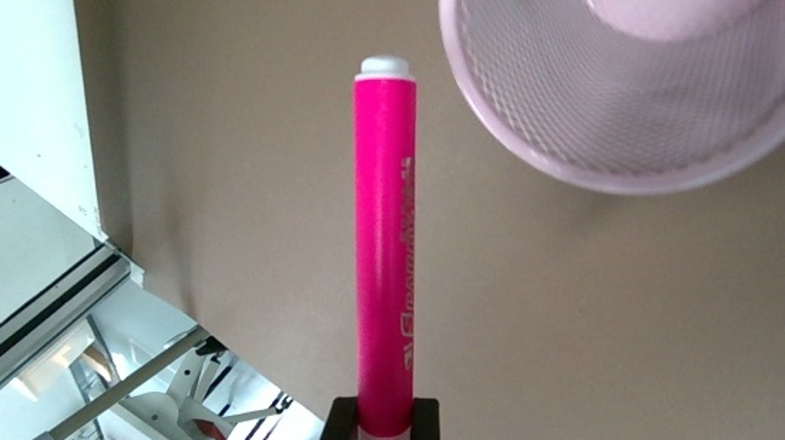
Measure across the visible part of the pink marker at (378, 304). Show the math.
Physical span ≈ 1.4 cm
Edge pixels: (358, 304), (413, 304)
Apparent span = 413 - 358 = 55 px
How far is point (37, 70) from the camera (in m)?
0.47
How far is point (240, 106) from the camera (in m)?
0.36
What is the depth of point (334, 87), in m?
0.31
